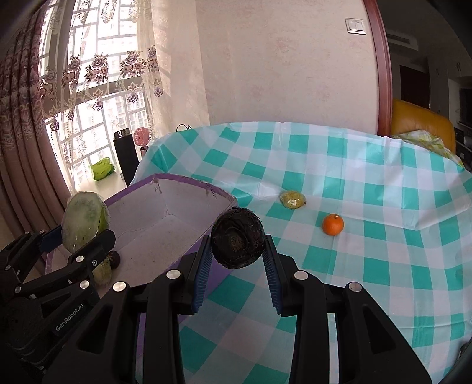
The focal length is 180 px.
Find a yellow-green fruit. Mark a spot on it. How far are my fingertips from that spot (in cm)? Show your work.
Where the fingertips would meet: pixel (238, 246), depth ≈ 12.9 cm
Yellow-green fruit: pixel (291, 199), depth ≈ 41.4 cm
Forward = object depth - fingertip depth = 41.4 - 12.9 = 28.5 cm
Right of the fingertips ≈ 12.5 cm
Down from the fingertips ≈ -3.0 cm
Straight-line distance = √(forward² + right² + down²) = √(28.5² + 12.5² + (-3.0)²) = 31.3 cm
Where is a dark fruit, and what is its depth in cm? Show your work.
Pixel: (238, 236)
Edge pixels: (237, 207), (237, 268)
Apparent size = 268 - 207 = 61 px
Actual size ≈ 3.9 cm
Depth = focal length × actual size / apparent size = 180 × 3.9 / 61 = 11.5 cm
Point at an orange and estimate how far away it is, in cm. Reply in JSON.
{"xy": [333, 223], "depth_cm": 31.1}
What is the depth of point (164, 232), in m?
0.388
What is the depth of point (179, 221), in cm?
41.5
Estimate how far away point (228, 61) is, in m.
0.829
